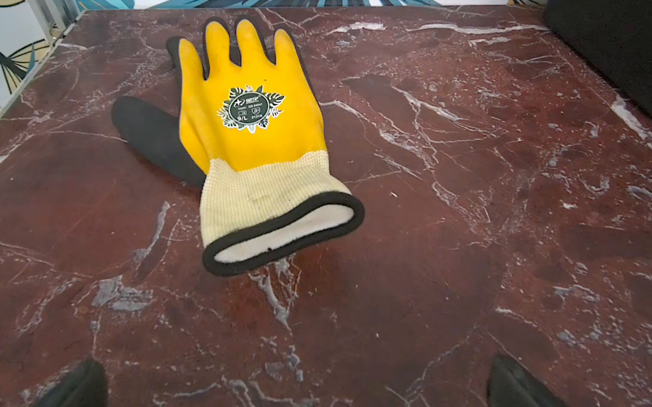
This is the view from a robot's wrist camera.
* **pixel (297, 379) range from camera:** 18.2 centimeters
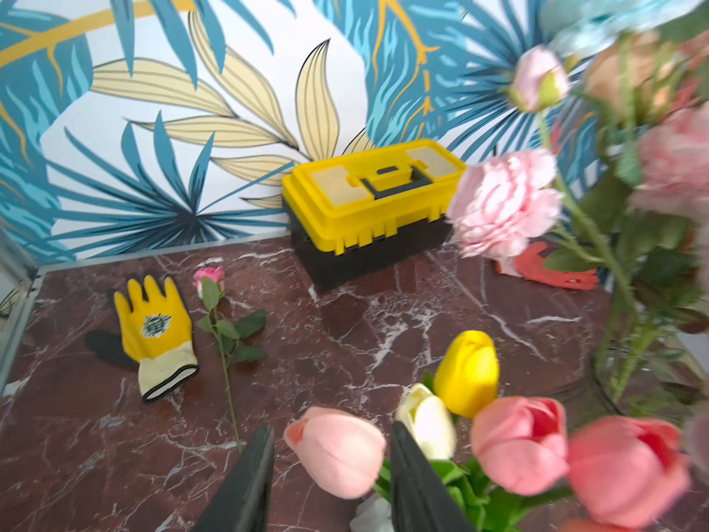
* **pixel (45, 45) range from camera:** 34.4 centimeters
